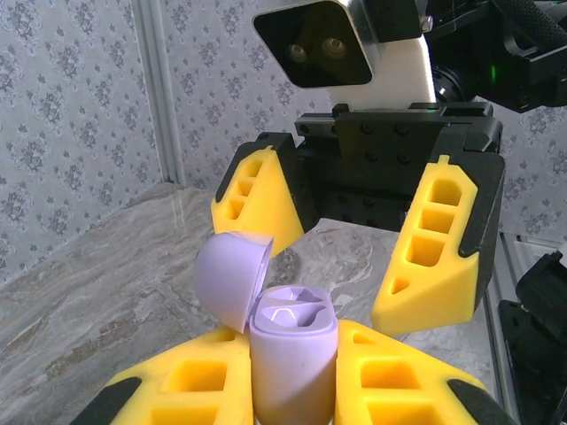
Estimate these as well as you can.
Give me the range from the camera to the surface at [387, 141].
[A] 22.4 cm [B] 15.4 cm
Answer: B
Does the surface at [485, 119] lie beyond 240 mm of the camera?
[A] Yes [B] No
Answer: B
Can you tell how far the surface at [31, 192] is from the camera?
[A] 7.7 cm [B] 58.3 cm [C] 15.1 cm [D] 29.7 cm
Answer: B
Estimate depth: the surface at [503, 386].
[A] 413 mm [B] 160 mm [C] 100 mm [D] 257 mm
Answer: A
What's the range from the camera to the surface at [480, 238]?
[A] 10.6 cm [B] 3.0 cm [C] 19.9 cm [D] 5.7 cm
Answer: A
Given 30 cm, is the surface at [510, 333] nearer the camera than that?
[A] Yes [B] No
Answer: B
